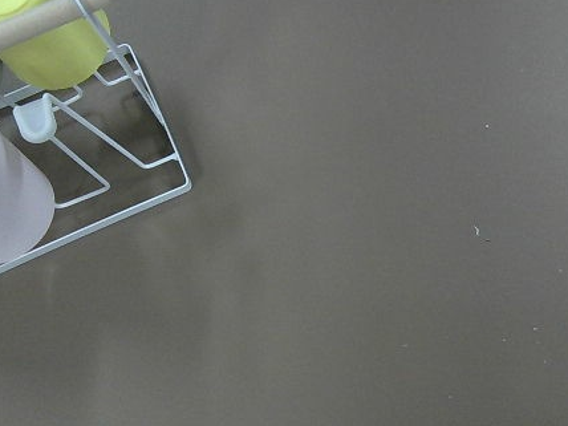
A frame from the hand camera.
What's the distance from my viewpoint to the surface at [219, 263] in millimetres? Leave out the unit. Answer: 475
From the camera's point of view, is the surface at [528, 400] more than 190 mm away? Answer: Yep
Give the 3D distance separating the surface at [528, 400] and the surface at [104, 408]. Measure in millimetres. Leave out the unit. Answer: 311
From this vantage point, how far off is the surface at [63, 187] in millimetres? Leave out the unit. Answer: 492
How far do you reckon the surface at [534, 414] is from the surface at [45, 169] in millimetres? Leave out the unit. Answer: 416
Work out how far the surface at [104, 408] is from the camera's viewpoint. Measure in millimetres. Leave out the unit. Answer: 456
